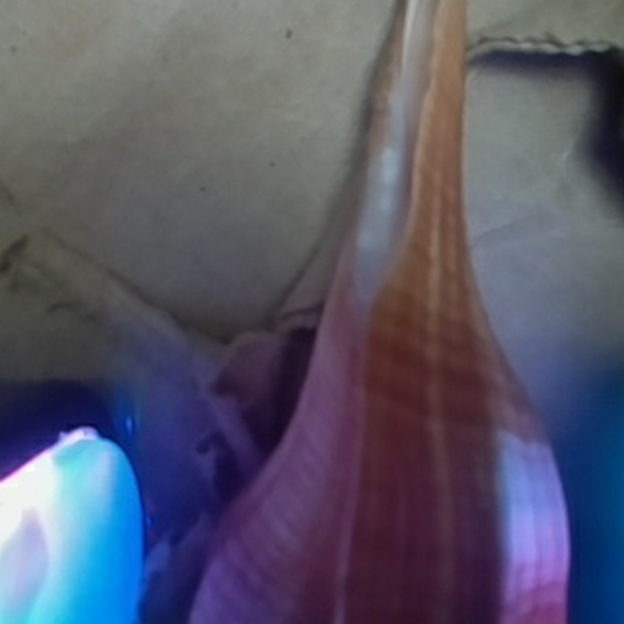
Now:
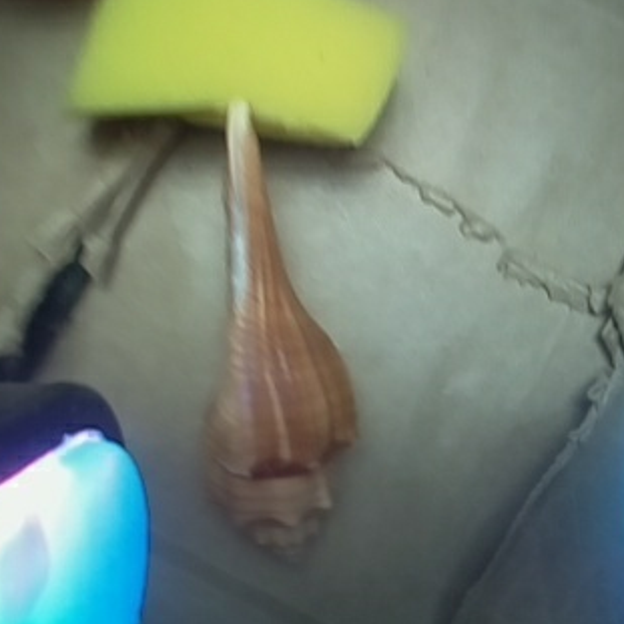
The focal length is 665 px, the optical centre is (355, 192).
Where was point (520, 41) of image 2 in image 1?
out of view
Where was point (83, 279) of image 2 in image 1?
out of view
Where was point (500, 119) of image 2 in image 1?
out of view
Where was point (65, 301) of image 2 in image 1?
out of view
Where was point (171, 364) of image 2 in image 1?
out of view
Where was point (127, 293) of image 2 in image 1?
out of view
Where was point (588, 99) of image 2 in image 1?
out of view
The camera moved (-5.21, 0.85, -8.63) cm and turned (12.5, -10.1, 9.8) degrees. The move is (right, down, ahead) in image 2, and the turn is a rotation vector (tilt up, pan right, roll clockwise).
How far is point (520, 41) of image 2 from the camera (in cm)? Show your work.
In image 1: out of view, so can't triangulate
Depth ≈ 15.7 cm
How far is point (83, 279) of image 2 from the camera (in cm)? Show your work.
In image 1: out of view, so can't triangulate
Depth ≈ 13.9 cm
